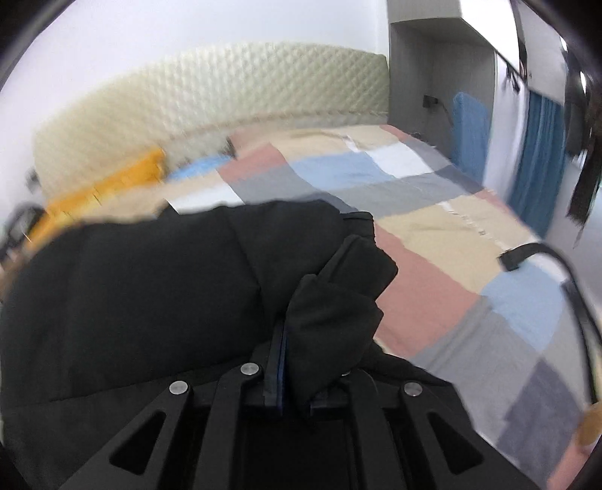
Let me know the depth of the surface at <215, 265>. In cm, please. Somewhere near 11.1 centimeters.
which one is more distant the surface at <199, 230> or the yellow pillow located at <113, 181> The yellow pillow located at <113, 181> is the more distant one.
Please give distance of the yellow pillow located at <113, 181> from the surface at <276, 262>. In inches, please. Roughly 32.5 inches in a straight line.
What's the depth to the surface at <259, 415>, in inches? It's 2.5 inches away.
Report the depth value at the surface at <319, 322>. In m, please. I'd estimate 0.087 meters.
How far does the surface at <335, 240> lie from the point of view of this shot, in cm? 12.1 centimeters.
